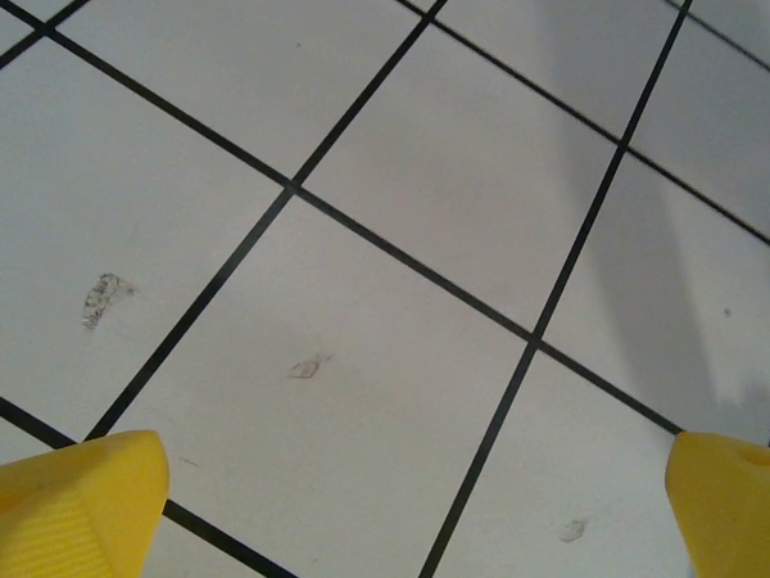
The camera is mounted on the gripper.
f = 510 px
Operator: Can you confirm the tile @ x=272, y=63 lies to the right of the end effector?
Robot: no
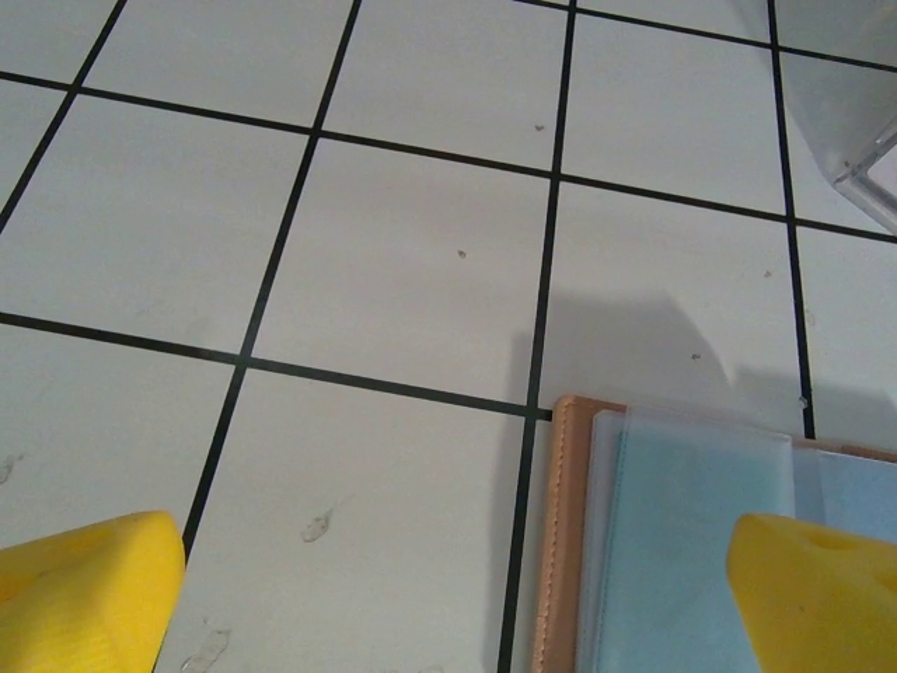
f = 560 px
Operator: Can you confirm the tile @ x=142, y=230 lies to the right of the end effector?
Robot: no
